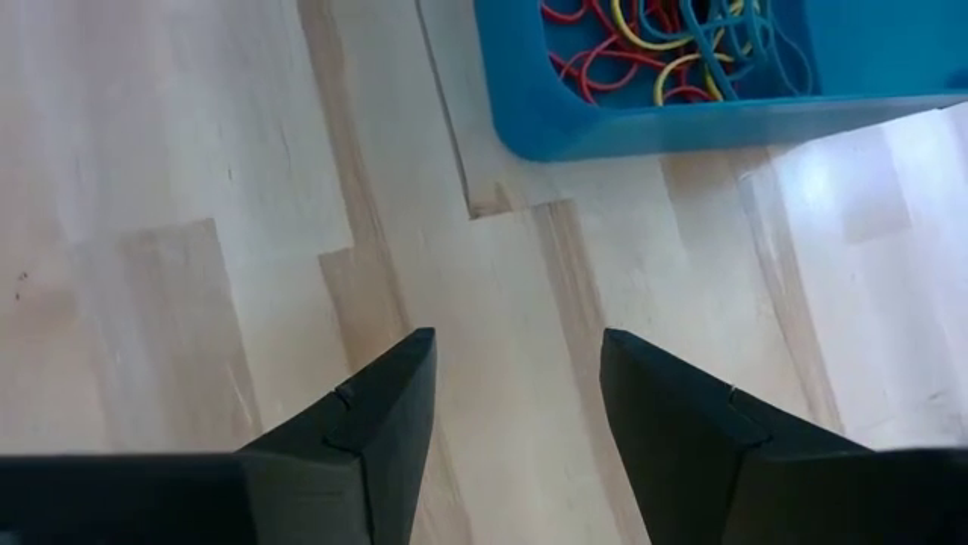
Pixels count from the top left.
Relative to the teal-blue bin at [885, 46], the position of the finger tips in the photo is lower.
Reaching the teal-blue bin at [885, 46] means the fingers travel 0.174 metres to the right, 0.074 metres up and 0.149 metres forward.
